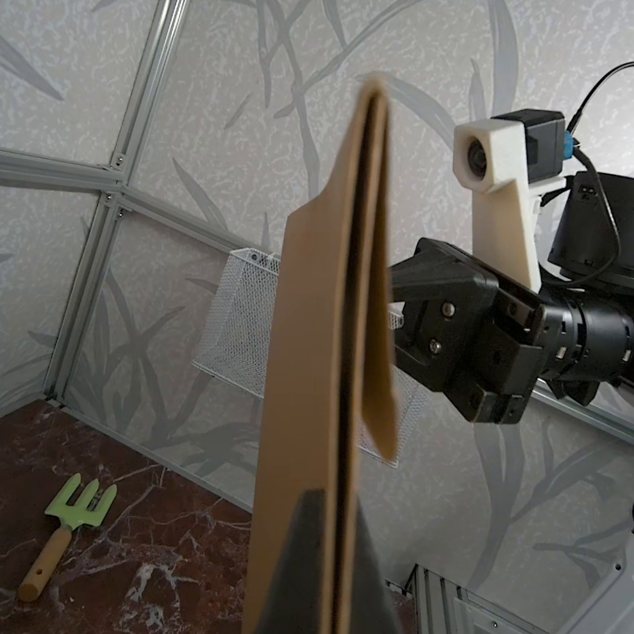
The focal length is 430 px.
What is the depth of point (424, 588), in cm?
71.3
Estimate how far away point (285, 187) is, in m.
0.741
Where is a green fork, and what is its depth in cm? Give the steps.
Location: (76, 513)
Edges: (18, 589), (98, 483)
Size in the image = √((98 − 18)² + (589 − 483)²) = 133 px
True size ≈ 16.6 cm
Depth = focal length × true size ÷ size in the image = 430 × 16.6 ÷ 133 = 53.7 cm
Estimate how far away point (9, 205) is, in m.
0.601
